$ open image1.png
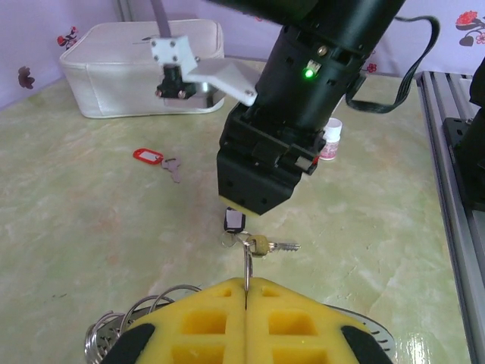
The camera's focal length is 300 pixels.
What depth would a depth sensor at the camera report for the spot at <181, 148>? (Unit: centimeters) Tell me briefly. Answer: Looks like 43.1 centimetres.
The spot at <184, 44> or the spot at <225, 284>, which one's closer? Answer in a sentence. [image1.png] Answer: The spot at <225, 284> is nearer.
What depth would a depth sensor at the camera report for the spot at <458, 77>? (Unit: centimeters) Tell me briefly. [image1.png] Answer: Depth: 60.1 centimetres.
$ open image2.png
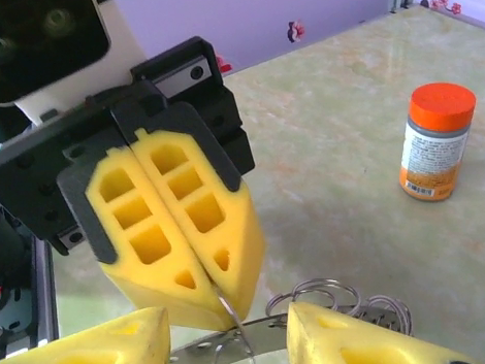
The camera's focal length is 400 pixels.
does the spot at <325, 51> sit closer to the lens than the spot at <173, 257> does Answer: No.
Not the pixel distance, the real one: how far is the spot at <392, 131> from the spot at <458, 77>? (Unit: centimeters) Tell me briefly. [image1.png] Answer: Around 29.1 centimetres.
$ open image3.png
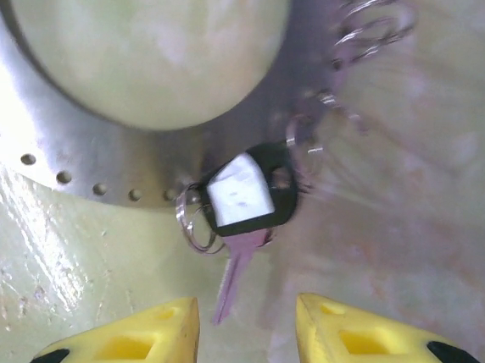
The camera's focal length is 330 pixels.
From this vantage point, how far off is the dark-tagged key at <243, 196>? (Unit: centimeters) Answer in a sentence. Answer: The camera is 10.0 centimetres from the dark-tagged key at <243, 196>.
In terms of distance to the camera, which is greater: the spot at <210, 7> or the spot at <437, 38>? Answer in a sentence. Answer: The spot at <437, 38> is further away.
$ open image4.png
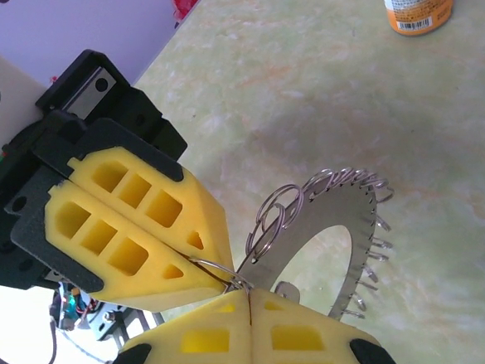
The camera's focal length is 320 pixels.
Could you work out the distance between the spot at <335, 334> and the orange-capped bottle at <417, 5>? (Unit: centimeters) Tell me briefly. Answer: Somewhere around 29.3 centimetres.
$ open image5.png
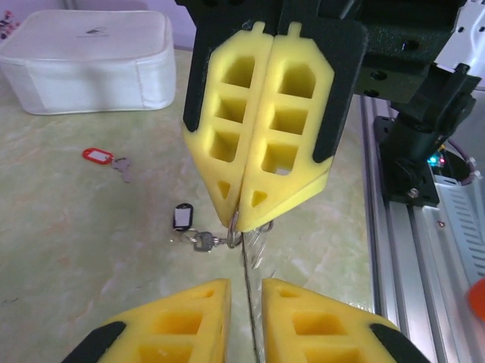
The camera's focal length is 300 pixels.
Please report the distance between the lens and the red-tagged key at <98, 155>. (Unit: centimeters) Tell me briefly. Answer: Roughly 41.9 centimetres from the viewpoint.
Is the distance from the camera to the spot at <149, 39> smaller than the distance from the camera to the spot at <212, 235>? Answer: No.
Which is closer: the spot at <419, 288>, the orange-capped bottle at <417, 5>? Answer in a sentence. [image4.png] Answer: The spot at <419, 288> is closest.
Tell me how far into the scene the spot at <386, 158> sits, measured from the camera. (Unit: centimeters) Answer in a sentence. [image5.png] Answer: It's about 43.8 centimetres away.
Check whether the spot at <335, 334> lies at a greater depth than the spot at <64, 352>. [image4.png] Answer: No.
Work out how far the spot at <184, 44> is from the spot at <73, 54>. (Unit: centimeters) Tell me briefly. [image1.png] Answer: approx 37.2 centimetres
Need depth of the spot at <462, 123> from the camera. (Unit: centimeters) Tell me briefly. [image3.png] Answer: 14.1 centimetres.
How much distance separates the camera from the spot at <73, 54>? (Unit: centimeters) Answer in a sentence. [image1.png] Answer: It's about 46.6 centimetres away.
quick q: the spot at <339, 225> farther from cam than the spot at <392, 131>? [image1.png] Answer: No.
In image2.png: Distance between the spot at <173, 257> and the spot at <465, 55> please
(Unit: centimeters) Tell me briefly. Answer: roughly 62.9 centimetres
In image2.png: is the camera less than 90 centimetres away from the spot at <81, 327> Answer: Yes.
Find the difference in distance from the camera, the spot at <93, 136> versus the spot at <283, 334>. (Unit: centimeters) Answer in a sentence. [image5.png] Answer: It's 39.1 centimetres deeper.
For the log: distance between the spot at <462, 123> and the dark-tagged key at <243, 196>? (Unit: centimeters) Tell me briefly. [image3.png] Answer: Somewhere around 10.7 centimetres.
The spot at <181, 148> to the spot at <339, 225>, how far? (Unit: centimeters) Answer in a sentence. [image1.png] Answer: It comes to 24.2 centimetres.
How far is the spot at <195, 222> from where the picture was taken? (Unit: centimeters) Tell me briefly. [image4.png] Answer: Roughly 10.6 centimetres.
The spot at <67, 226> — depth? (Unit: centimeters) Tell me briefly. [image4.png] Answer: Around 10.8 centimetres.
